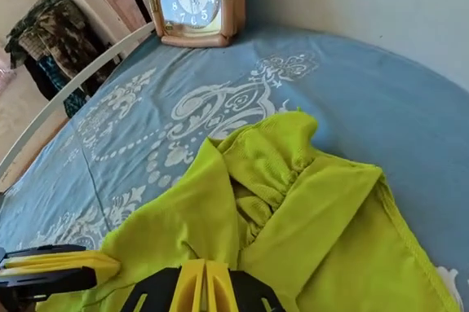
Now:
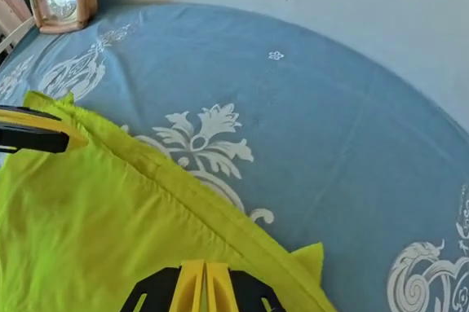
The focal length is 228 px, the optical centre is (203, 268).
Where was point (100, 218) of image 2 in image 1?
out of view
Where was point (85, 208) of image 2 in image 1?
out of view
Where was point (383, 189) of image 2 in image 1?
out of view
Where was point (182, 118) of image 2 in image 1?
[450, 281]
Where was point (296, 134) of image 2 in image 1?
out of view
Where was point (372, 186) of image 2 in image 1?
out of view
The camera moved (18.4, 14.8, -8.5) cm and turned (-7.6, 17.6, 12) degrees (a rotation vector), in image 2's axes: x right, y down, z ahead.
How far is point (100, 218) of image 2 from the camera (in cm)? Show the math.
Same point in image 1: out of view, so can't triangulate
Estimated depth ~ 25.6 cm
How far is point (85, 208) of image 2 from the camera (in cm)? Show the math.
Same point in image 1: out of view, so can't triangulate
Estimated depth ~ 26.2 cm
